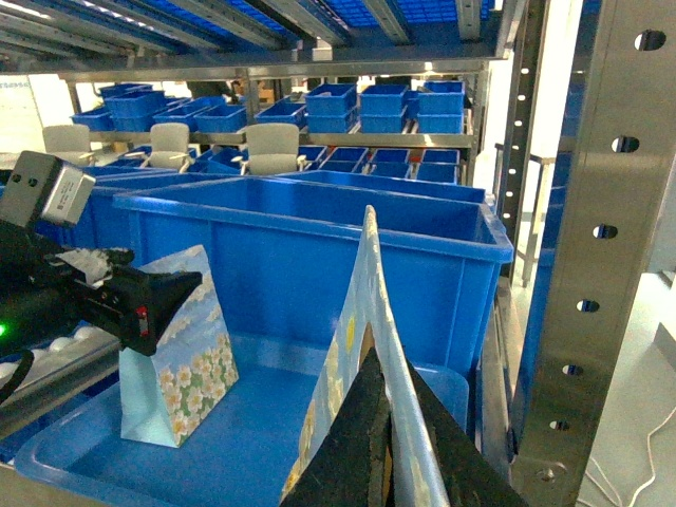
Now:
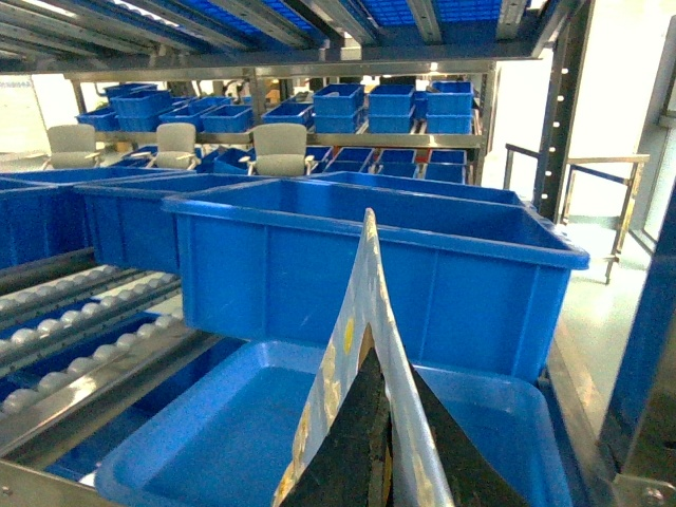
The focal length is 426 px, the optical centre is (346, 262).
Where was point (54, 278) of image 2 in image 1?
hidden
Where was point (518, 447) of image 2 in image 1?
hidden
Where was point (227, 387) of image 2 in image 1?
hidden
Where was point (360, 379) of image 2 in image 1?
on the gripper
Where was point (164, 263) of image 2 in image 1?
hidden
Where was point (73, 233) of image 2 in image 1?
[48, 232]
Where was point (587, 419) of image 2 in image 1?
[504, 408]
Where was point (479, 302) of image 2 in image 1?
[410, 295]
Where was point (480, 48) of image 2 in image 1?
[445, 48]
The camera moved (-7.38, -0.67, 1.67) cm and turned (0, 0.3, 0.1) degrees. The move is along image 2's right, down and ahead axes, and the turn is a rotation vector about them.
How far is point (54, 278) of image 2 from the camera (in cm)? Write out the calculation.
Match in image 1: hidden, so can't triangulate
Depth ~ 84.6 cm
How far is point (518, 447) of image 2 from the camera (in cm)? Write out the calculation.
Match in image 1: hidden, so can't triangulate
Depth ~ 39.5 cm
